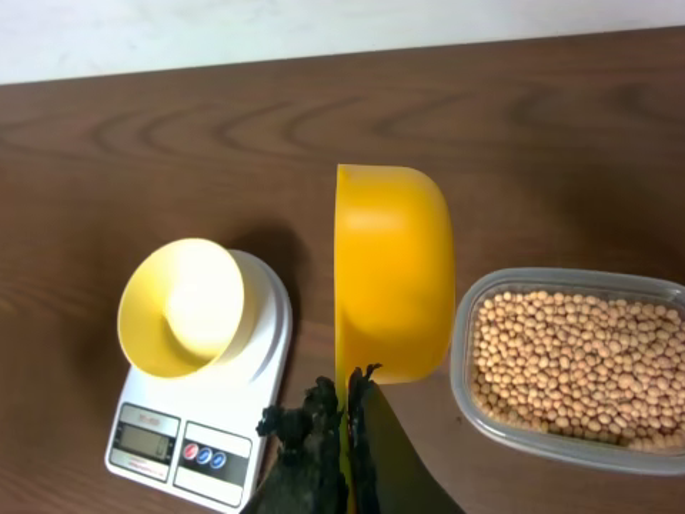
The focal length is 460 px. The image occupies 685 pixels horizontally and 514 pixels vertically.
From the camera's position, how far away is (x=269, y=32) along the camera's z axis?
52.6cm

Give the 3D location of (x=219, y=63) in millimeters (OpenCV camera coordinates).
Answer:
(-159, -248, 587)

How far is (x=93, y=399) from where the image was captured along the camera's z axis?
1.525 feet

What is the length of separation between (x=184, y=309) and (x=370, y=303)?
350 mm

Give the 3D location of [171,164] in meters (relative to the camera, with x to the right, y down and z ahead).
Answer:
(-0.206, -0.111, 0.551)

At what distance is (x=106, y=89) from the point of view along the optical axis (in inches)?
25.12

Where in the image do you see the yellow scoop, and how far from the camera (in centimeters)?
(394, 271), 10.6 centimeters

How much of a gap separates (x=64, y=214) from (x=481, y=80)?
0.52 meters

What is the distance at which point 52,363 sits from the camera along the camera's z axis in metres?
0.49

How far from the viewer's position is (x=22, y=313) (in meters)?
0.53

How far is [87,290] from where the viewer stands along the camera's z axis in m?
0.52

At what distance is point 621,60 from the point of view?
0.45 meters

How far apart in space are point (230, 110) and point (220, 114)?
1.4cm

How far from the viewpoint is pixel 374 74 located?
51.6 centimetres

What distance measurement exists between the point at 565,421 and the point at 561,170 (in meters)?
0.23

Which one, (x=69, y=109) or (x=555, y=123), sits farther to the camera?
(x=69, y=109)

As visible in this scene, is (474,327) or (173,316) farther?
(173,316)

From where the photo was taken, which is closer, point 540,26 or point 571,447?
point 571,447
